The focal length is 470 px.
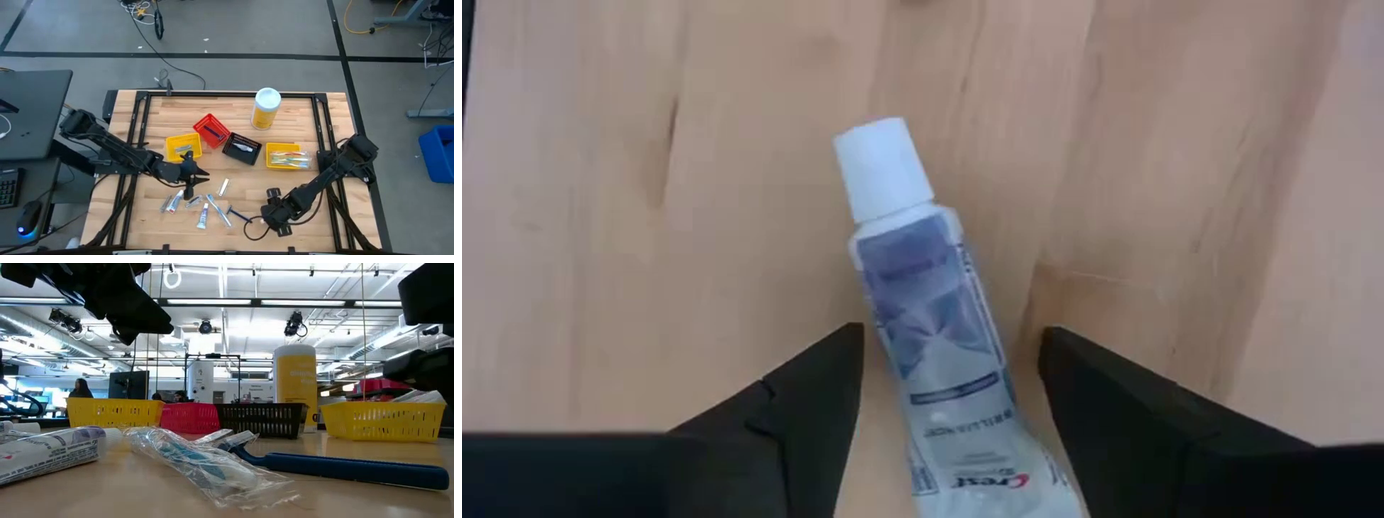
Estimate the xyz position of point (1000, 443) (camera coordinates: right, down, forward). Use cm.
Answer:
(1.6, 3.7, 9.5)

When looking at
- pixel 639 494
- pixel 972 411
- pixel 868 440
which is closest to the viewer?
pixel 639 494

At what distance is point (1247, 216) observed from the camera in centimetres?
10.2

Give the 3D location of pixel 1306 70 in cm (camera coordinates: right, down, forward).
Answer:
(8.3, -4.1, 9.9)

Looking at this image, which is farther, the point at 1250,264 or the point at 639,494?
the point at 1250,264

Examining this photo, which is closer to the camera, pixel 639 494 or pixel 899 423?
pixel 639 494

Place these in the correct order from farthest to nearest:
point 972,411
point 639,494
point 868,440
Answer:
1. point 868,440
2. point 972,411
3. point 639,494

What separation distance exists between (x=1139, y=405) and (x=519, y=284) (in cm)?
14.5

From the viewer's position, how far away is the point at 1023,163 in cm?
10.5

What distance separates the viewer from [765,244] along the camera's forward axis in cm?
11.2

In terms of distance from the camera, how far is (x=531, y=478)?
1.36 inches

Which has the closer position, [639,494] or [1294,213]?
[639,494]

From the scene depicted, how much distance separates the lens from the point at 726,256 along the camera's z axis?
0.113 metres

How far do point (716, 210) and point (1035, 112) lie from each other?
7.8cm

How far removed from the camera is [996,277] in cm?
10.8

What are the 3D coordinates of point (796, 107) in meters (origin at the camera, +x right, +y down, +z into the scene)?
(-0.029, -0.036, 0.109)

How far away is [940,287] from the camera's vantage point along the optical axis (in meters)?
0.088

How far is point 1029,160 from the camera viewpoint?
4.14 inches

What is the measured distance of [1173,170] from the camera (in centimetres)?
10.3

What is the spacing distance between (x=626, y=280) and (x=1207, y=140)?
0.462 ft

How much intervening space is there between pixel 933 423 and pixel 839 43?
3.40 inches

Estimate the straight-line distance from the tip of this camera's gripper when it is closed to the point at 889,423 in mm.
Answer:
28

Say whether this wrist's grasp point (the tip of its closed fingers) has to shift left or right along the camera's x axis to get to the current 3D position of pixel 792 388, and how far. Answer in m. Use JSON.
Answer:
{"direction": "left", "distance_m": 0.030}

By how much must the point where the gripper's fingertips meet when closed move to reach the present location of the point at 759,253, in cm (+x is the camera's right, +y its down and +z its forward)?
(-4.9, -2.0, 0.3)

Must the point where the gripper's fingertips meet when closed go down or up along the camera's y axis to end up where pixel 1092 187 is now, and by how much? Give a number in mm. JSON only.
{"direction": "up", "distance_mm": 35}

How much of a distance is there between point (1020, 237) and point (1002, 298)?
0.015 metres

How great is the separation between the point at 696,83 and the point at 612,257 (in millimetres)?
48
